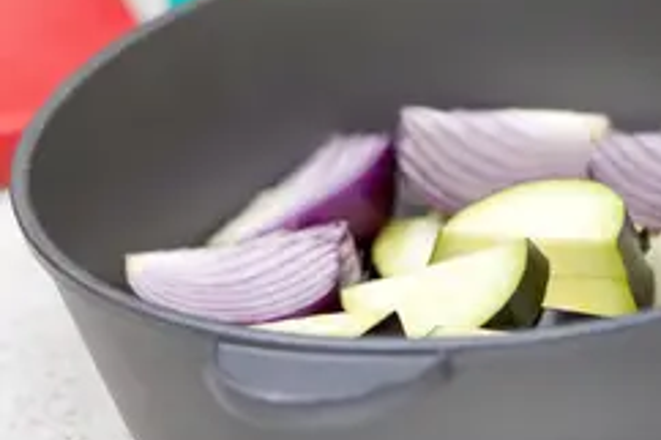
What's the overall length of the dark green vegetable slice located at x=462, y=293?
Answer:
Approximately 2.1 inches.
The red onion slice located at x=249, y=277 is how far from the camera?
Answer:
The depth is 38.9 inches.
Whats the length of the red onion slice located at x=249, y=277
Answer:
around 2.4 inches
What depth would a depth sensor at the camera report for the dark green vegetable slice located at x=462, y=293?
Answer:
36.8 inches from the camera.
